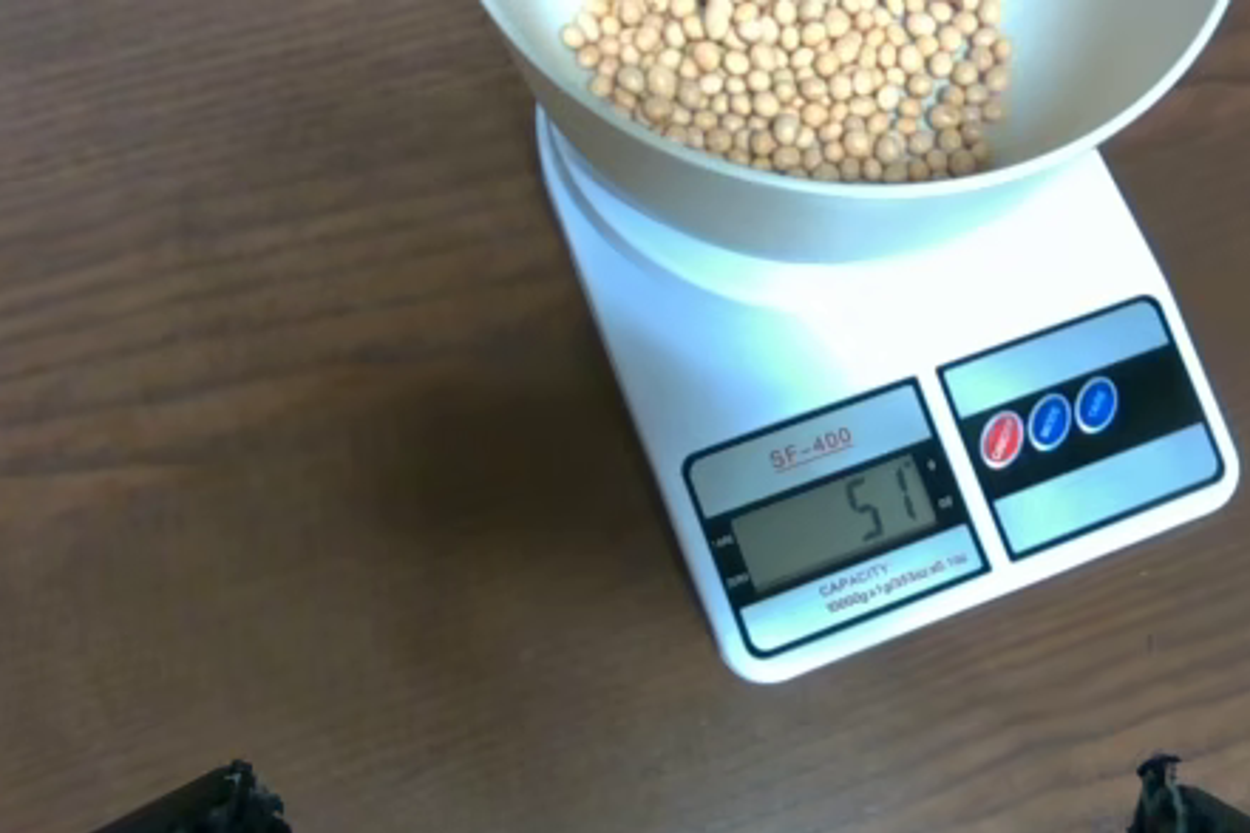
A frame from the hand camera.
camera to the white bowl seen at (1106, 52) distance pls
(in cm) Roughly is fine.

Approximately 21 centimeters.

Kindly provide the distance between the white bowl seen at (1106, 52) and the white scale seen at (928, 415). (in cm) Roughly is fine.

Looks like 9 centimeters.

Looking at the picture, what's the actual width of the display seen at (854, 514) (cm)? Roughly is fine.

Best guess: 2 centimeters.

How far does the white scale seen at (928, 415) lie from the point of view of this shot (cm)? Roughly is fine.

Roughly 24 centimeters.

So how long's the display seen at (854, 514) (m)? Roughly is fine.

Probably 0.05 meters.

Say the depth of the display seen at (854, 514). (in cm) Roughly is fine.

Looks like 24 centimeters.

